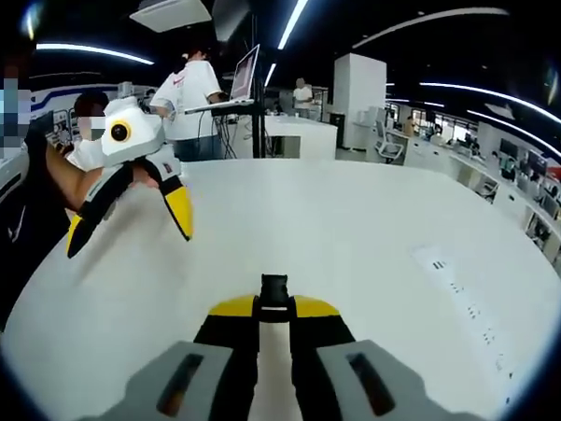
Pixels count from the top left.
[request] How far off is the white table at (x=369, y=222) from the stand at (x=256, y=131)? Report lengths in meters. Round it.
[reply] It's about 0.79 meters.
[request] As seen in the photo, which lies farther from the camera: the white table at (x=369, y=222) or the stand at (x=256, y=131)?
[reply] The stand is further.
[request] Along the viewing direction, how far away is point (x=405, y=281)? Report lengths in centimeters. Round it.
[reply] Roughly 17 centimeters from the viewpoint.
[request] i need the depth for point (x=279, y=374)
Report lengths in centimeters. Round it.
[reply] About 10 centimeters.
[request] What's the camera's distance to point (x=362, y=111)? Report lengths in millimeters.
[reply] 3702 millimeters or so.
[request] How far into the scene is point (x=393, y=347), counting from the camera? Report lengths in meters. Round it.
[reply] Around 0.11 meters.
